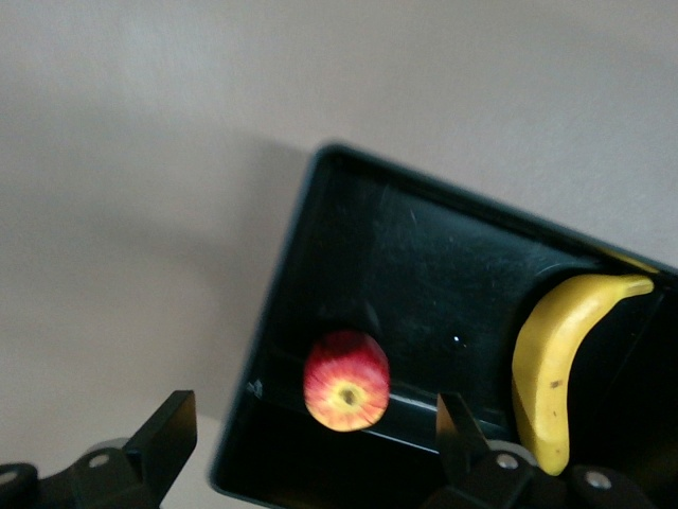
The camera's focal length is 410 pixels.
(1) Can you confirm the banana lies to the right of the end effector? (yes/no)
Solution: Yes
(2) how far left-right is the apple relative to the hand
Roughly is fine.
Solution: 13 mm right
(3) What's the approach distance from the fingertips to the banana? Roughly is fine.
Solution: 148 mm
